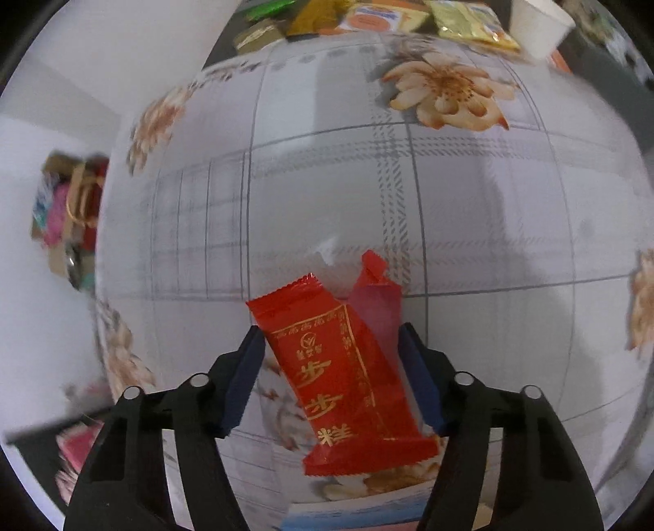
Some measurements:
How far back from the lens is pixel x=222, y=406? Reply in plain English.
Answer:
The depth is 2.5 inches.
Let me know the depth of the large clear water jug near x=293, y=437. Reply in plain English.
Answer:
I can't tell, because I don't see any large clear water jug.
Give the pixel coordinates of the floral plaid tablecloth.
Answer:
x=470, y=212
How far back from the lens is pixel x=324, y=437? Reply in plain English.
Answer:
Roughly 3.8 inches from the viewpoint.
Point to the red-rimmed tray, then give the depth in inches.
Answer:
I can't spot any red-rimmed tray.
